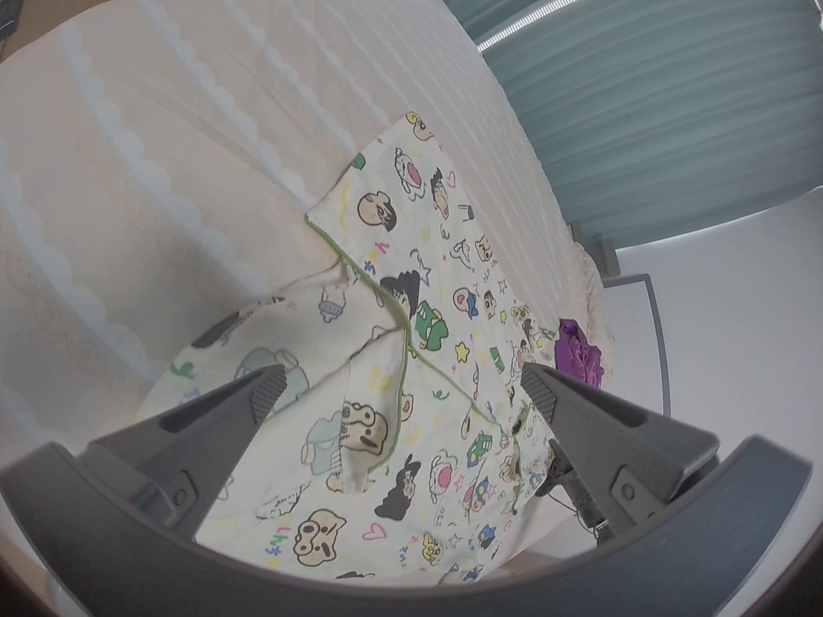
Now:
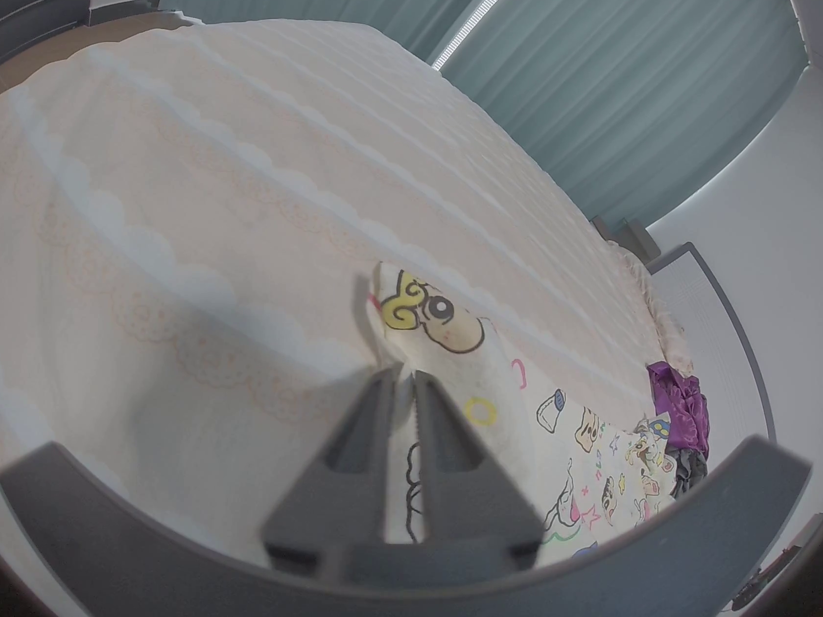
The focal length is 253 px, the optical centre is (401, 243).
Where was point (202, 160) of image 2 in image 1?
[362, 58]
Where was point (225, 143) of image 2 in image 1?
[369, 55]
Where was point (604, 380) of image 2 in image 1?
[509, 258]
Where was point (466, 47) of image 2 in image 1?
[512, 39]
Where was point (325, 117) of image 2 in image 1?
[403, 60]
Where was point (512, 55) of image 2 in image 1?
[548, 59]
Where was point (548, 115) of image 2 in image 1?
[561, 118]
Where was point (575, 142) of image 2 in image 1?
[577, 150]
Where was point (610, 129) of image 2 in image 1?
[611, 150]
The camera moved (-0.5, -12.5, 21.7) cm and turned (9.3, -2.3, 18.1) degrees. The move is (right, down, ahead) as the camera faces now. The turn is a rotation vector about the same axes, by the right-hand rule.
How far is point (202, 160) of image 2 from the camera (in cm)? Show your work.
Match in image 1: (362, 58)
Lens distortion: too large to triangulate
Depth ≈ 10.1 cm
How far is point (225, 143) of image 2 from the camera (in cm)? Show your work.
Match in image 1: (369, 55)
Lens distortion: too large to triangulate
Depth ≈ 11.5 cm
